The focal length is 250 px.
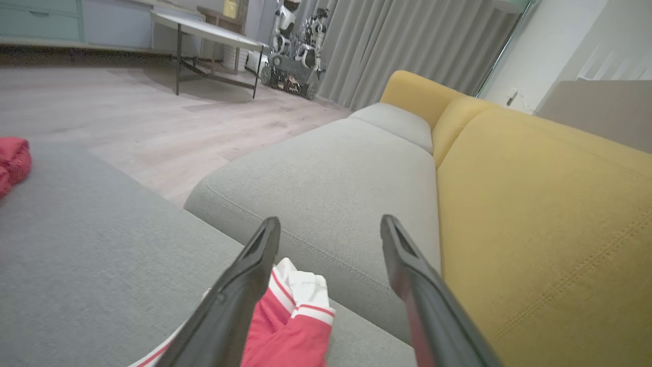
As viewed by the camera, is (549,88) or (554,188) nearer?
(554,188)

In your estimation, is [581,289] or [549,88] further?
[549,88]

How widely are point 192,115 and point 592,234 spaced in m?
1.849

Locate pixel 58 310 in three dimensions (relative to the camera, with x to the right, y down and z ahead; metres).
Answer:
(-0.234, 0.093, 0.207)

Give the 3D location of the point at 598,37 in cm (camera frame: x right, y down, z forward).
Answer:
(126.3, -77.2, 106.8)

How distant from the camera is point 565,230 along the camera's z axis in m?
0.312

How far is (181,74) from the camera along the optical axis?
2.285 meters

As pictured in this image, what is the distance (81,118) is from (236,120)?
83.3 cm

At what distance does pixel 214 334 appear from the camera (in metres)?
0.060

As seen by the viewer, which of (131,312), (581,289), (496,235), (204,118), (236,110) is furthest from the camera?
(236,110)

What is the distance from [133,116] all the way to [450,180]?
160.1cm

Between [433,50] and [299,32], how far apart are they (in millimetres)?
1642

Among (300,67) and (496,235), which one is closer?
(496,235)

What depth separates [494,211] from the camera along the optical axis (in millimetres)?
498

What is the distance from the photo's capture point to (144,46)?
1.953m

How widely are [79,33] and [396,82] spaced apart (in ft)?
8.210

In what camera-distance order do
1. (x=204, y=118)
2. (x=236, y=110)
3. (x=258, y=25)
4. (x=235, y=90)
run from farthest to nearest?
(x=258, y=25) > (x=235, y=90) > (x=236, y=110) > (x=204, y=118)

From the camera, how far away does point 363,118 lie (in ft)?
4.929

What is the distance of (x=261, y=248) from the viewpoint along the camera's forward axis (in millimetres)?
91

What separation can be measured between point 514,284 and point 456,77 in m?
3.364

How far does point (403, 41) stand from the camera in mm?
3022

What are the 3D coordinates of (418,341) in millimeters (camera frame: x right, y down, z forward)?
(25, 38, 68)

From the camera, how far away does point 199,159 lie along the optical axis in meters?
1.191
